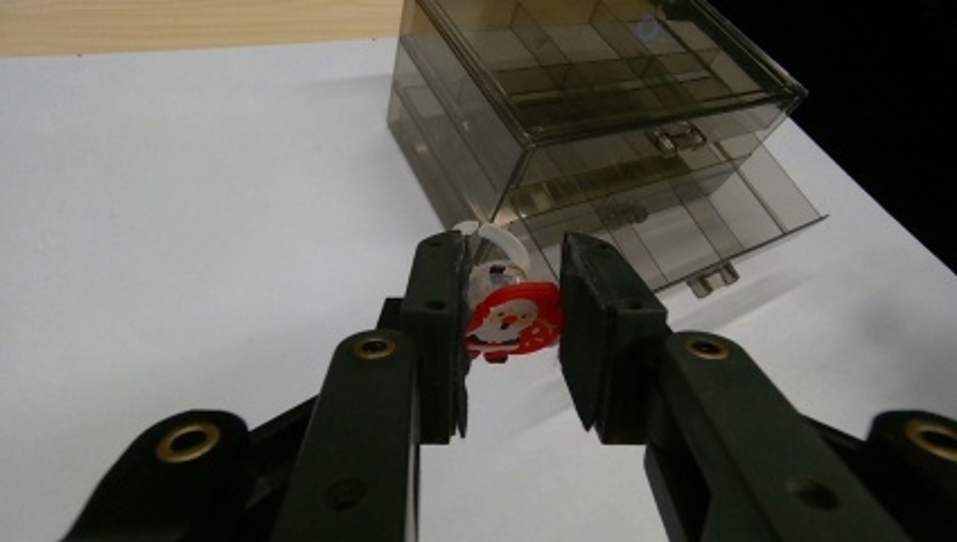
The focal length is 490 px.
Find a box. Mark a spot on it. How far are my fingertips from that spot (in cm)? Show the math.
Where the fingertips would meet: pixel (520, 303), depth ~ 11.4 cm
Box: pixel (646, 109), depth ~ 26.2 cm
Forward = object depth - fingertip depth = 26.2 - 11.4 = 14.8 cm
Right of the fingertips ~ 8.1 cm
Down from the fingertips ~ -9.4 cm
Straight-line distance = sqrt(forward**2 + right**2 + down**2) = sqrt(14.8**2 + 8.1**2 + (-9.4)**2) = 19.3 cm
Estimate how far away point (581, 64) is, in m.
0.32
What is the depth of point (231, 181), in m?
0.29
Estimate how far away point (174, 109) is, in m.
0.31
